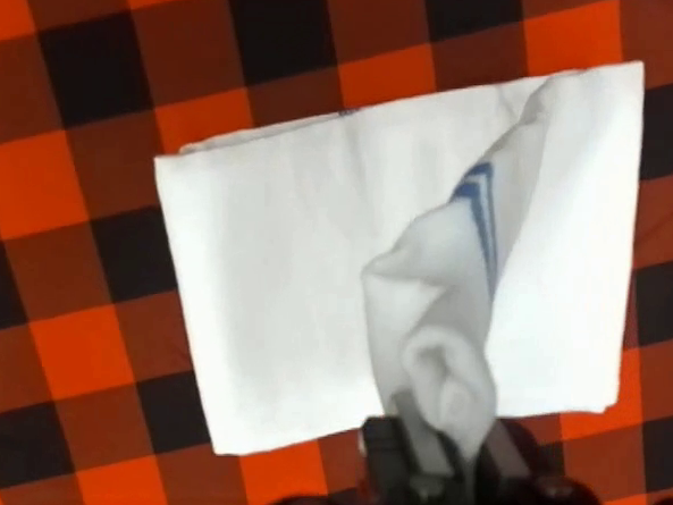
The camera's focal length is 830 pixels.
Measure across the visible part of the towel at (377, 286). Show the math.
Physical size ~ 20.6 cm
Endpoints: (185, 322), (632, 239)
Size in the image = sqrt((632 - 185)**2 + (322 - 239)**2) = 455 px
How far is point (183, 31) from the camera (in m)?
0.35
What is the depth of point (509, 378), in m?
0.40
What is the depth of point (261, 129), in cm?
36.2
